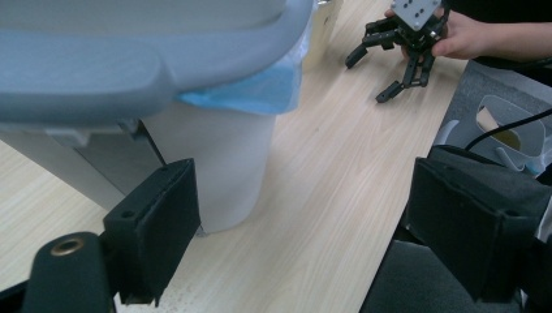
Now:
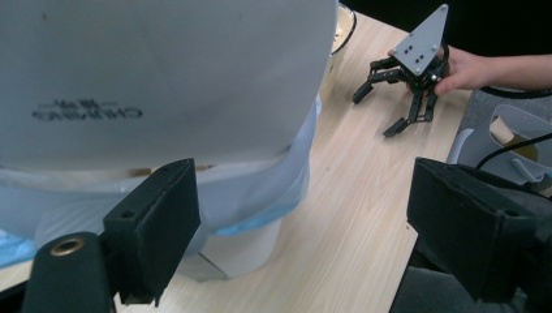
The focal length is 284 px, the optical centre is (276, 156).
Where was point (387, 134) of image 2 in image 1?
[379, 99]
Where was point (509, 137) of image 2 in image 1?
[494, 126]
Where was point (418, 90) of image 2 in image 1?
[415, 52]
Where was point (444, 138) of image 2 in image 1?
[437, 109]
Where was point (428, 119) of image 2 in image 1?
[424, 83]
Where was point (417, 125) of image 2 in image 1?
[411, 92]
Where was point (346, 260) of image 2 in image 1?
[333, 221]
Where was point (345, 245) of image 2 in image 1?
[332, 207]
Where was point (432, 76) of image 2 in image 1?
[431, 32]
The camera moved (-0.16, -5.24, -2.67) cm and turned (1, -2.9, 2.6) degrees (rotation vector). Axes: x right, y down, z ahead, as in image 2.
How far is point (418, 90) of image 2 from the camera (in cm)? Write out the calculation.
Same point in image 1: (415, 52)
Lens distortion: small
With the camera's turn undone = (415, 52) rotated by (-1, 2.9, -2.6) degrees = (427, 48)
Disparity in y = 48 - 90 = -42 px
Pixels from centre = 48 - 156 = -108 px
Depth = (focal length * move down - pixels from centre * move ahead) / disparity = (284 * (-5.24) - (-108) * (-2.67)) / (-42) = (-1488.16 - 288.36) / (-42) = -1776.52 / (-42) = 42.3 cm
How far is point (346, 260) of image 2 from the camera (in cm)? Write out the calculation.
Same point in image 1: (333, 221)
Lens distortion: small
With the camera's turn undone = (333, 221) rotated by (-1, 2.9, -2.6) degrees = (351, 224)
Disparity in y = 224 - 260 = -36 px
Pixels from centre = 224 - 156 = 68 px
Depth = (focal length * move down - pixels from centre * move ahead) / disparity = (284 * (-5.24) - 68 * (-2.67)) / (-36) = (-1488.16 - (-181.56)) / (-36) = -1306.6 / (-36) = 36.3 cm
